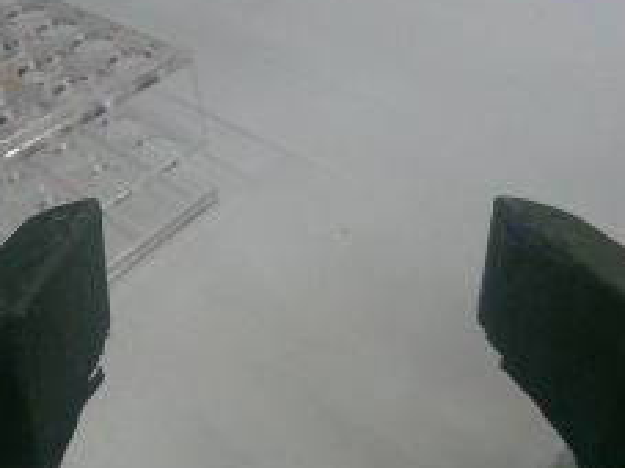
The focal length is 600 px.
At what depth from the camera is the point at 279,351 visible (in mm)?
206

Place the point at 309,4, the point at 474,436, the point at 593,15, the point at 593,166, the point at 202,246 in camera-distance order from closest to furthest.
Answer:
the point at 474,436, the point at 202,246, the point at 593,166, the point at 593,15, the point at 309,4

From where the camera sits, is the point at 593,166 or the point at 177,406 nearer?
the point at 177,406

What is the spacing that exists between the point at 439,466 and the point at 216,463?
0.07 metres

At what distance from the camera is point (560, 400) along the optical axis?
0.277 ft

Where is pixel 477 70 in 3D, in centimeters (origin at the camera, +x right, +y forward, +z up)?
(8.6, 32.7, 8.6)

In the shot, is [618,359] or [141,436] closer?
[618,359]

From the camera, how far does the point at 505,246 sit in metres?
0.10

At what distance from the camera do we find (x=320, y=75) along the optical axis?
1.081ft

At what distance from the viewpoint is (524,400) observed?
19.2 cm

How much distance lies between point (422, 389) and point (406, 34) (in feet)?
0.76

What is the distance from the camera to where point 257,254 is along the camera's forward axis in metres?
0.24

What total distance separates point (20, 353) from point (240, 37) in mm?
328

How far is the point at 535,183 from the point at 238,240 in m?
0.13

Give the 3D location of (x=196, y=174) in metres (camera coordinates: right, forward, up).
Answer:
(-0.054, 0.274, 0.027)

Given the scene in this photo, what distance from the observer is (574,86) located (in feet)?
1.02

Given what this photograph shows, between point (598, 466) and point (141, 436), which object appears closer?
point (598, 466)

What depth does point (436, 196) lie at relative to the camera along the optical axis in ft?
0.85

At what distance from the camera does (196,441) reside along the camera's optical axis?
18.3 cm

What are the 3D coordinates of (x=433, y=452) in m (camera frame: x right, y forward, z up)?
(0.035, 0.180, -0.065)

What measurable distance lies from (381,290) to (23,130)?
5.27 inches

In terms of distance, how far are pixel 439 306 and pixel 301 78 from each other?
16.5 cm

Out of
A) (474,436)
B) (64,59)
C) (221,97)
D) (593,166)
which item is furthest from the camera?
(221,97)
